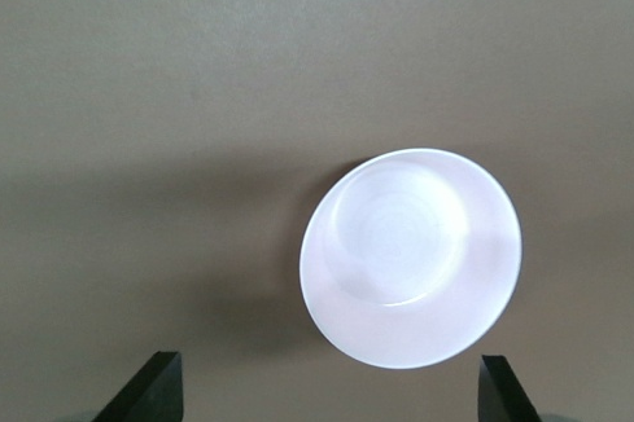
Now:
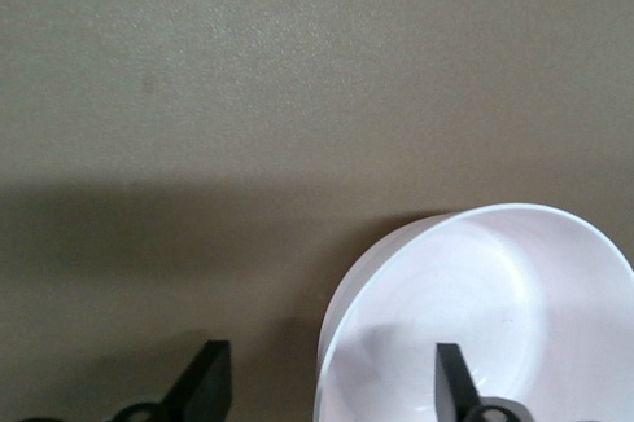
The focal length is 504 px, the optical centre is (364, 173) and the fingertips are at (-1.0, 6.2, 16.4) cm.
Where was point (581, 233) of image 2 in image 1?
[470, 169]
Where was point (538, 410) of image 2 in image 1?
[464, 283]
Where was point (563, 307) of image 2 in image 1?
[476, 216]
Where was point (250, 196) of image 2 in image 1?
[261, 155]
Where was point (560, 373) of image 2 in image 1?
[476, 257]
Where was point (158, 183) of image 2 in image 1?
[206, 152]
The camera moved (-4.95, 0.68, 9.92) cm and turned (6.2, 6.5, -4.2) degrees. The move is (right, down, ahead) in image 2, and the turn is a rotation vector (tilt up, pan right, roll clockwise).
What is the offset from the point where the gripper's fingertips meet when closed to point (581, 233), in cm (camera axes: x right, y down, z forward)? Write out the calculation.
Match in image 1: (470, 169)
Lens distortion: small
Without the rotation = (470, 169) rotated by (-6.2, -6.5, 4.2) degrees = (410, 229)
Disparity in x = 410 - 581 = -171 px
Pixels from centre = 410 - 364 = 46 px
Depth = (focal length · move right - pixels from centre · move ahead) / disparity = (504 · (-4.95) - 46 · 9.92) / (-171) = (-2494.8 - 456.32) / (-171) = -2951.12 / (-171) = 17.3 cm
Right of the camera = (x - centre x) · depth / focal length = (581 - 364) · 17.3 / 504 = 7.4 cm
Down from the camera = (y - centre y) · depth / focal length = (233 - 173) · 17.3 / 504 = 2.1 cm
From the fingertips = (right, down, depth) - fingertips = (7.4, 2.1, 17.3) - (-1.0, 6.2, 16.4) = (8.4, -4.1, 0.9) cm
Would the fingertips close on that exact spot? no
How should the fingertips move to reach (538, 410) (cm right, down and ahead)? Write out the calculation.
Match in image 1: (464, 283)
Lens distortion: small
Without the rotation = (464, 283) rotated by (-6.2, -6.5, 4.2) degrees = (397, 345)
Disparity in x = 397 - 538 = -141 px
Pixels from centre = 397 - 364 = 33 px
Depth = (focal length · move right - pixels from centre · move ahead) / disparity = (504 · (-4.95) - 33 · 9.92) / (-141) = (-2494.8 - 327.36) / (-141) = -2822.16 / (-141) = 20.0 cm
Right of the camera = (x - centre x) · depth / focal length = (538 - 364) · 20.0 / 504 = 6.9 cm
Down from the camera = (y - centre y) · depth / focal length = (410 - 173) · 20.0 / 504 = 9.4 cm
From the fingertips = (right, down, depth) - fingertips = (6.9, 9.4, 20.0) - (-1.0, 6.2, 16.4) = (7.9, 3.2, 3.6) cm
Would the fingertips close on that exact spot? no
